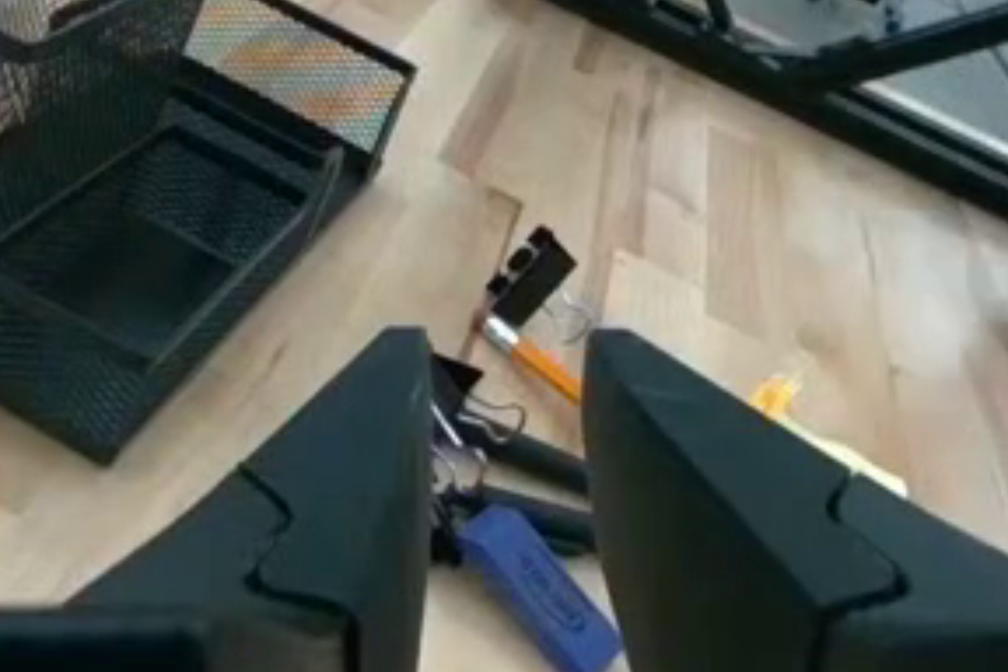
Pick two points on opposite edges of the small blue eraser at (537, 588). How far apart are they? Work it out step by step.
Real size ~ 5.0 cm
Endpoints: (476, 515), (604, 668)
Apparent size = sqrt((604 - 476)**2 + (668 - 515)**2) = 199 px
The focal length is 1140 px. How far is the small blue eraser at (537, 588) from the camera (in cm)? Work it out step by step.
Distance from the camera = focal length * real size / apparent size = 1140 * 5.0 / 199 = 28.6 cm
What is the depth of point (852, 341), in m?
0.516
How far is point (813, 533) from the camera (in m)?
0.066
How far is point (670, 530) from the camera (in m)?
0.078
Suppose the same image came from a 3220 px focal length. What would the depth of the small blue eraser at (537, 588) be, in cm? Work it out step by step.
Distance from the camera = focal length * real size / apparent size = 3220 * 5.0 / 199 = 80.9 cm
